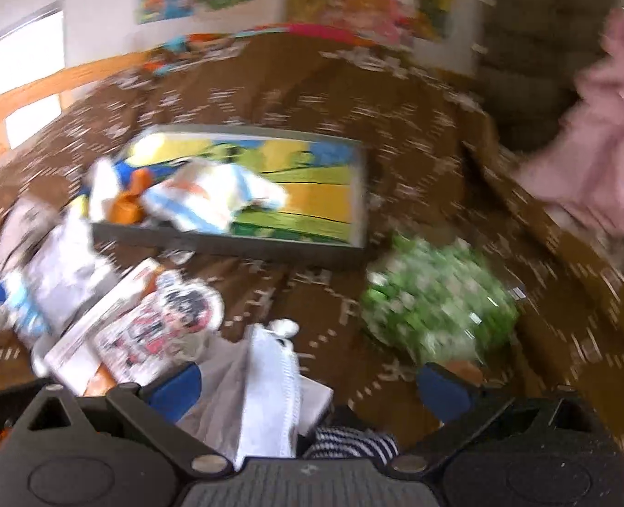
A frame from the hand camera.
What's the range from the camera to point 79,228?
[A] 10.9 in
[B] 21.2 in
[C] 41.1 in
A
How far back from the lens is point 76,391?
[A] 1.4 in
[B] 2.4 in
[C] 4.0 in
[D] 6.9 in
D
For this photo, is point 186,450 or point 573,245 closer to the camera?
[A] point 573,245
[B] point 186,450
B
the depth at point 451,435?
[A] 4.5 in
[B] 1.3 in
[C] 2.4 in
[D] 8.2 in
C
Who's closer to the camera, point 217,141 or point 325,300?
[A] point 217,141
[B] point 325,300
B
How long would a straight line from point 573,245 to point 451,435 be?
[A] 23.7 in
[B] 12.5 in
B
